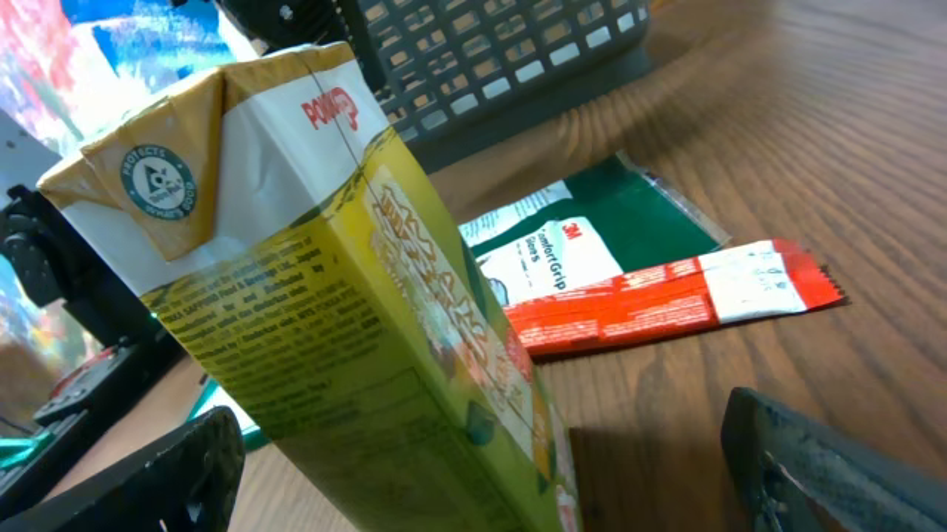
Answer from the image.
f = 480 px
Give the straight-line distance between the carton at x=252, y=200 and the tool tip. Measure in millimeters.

around 60 millimetres

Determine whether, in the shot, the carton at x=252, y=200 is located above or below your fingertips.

above

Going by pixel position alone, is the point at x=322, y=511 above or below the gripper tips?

below

